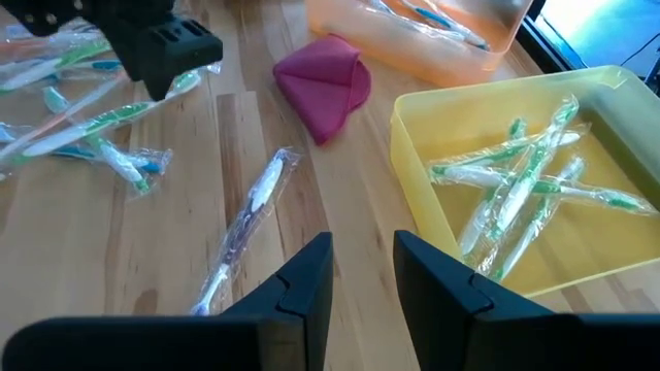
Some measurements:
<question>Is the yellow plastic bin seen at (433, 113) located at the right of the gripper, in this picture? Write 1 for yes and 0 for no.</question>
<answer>1</answer>
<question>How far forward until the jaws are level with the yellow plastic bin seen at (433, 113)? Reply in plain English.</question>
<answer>Moving straight along its axis, the tool tip reaches the level of the yellow plastic bin seen at (433, 113) after 22.4 cm.</answer>
